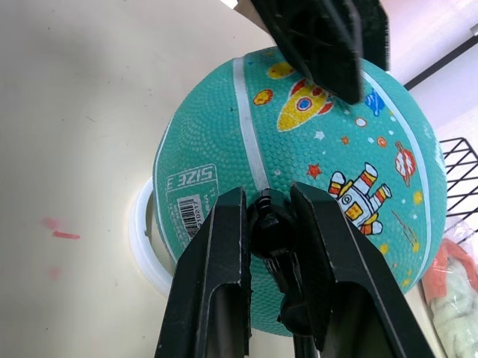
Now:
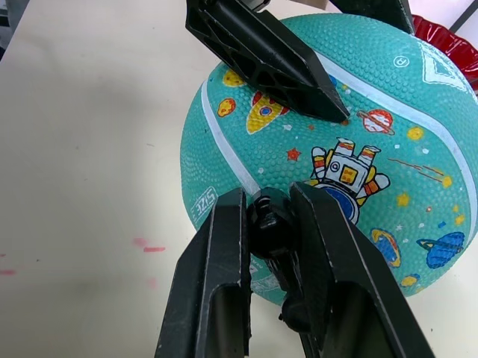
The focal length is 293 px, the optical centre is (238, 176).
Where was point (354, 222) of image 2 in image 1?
hidden
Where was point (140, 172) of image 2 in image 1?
[71, 145]
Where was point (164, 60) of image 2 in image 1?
[127, 37]
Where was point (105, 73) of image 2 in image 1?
[56, 26]
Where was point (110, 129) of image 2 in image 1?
[46, 87]
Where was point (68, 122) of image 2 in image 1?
out of view
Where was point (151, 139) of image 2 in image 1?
[93, 114]
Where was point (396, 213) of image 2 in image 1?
hidden
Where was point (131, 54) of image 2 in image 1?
[92, 17]
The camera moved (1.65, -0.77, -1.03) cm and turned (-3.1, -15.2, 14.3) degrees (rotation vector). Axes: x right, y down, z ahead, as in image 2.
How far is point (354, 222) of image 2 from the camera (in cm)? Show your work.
In image 1: hidden, so can't triangulate
Depth by eye ≈ 10.7 cm
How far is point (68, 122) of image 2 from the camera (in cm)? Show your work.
In image 1: out of view, so can't triangulate
Depth by eye ≈ 26.0 cm
